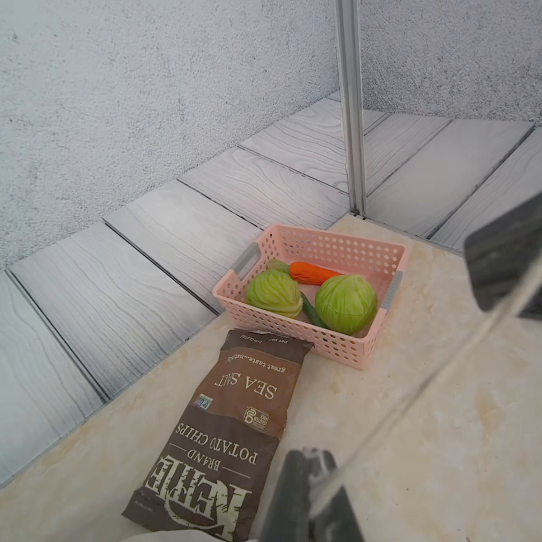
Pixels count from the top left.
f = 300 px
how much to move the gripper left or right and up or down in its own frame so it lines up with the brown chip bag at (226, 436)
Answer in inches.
4 inches to the left and 9 inches down.
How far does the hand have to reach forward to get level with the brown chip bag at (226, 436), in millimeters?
Around 197 millimeters.
